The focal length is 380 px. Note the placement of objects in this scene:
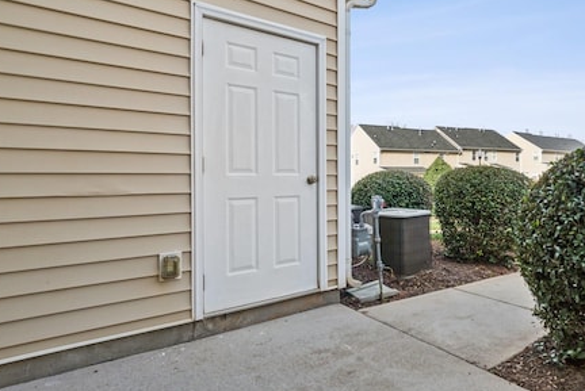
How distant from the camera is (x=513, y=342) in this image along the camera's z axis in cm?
241

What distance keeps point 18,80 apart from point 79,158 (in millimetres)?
497

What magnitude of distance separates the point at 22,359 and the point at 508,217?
14.7 feet

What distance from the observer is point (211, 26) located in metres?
2.76

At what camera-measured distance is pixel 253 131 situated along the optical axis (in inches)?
116

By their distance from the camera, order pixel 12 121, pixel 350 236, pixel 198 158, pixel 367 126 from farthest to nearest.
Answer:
pixel 367 126 → pixel 350 236 → pixel 198 158 → pixel 12 121

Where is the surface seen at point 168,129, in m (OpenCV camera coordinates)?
(-0.80, -0.45, 2.65)

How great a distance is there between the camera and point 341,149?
11.1 feet

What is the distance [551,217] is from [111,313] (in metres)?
2.69

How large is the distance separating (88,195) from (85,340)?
0.86 meters

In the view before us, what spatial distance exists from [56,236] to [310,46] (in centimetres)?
225

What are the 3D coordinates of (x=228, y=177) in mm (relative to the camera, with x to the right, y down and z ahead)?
(-448, -136, 2880)

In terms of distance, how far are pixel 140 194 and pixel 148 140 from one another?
0.35 metres

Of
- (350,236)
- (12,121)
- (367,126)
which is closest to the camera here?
(12,121)

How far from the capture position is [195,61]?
8.87 ft

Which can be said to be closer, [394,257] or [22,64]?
[22,64]

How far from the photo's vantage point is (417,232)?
4172 mm

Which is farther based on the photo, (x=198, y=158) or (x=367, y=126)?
(x=367, y=126)

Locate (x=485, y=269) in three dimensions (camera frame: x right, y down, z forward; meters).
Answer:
(2.34, 0.90, 4.32)

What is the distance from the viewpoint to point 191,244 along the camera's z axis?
2751mm

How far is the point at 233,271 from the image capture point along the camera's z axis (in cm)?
291

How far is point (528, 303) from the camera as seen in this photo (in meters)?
3.11

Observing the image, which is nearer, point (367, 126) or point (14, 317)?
point (14, 317)
